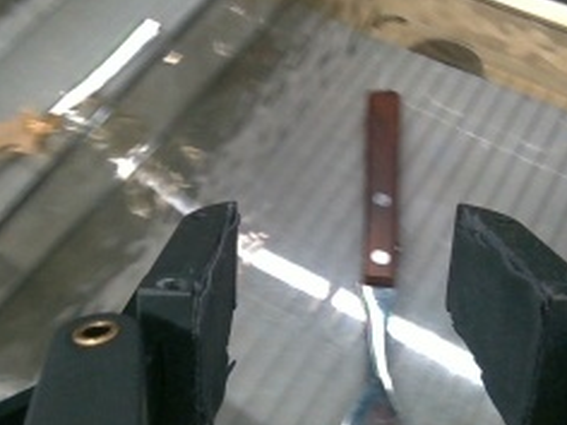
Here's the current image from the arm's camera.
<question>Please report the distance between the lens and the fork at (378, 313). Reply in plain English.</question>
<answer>Estimated at 20.8 centimeters.</answer>
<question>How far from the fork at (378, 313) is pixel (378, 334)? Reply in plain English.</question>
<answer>My estimate is 0.9 centimeters.</answer>
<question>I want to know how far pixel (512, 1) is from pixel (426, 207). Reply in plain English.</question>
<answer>It comes to 11.0 centimeters.</answer>
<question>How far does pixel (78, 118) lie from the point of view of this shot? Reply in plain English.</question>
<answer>27.5 centimeters, roughly.</answer>
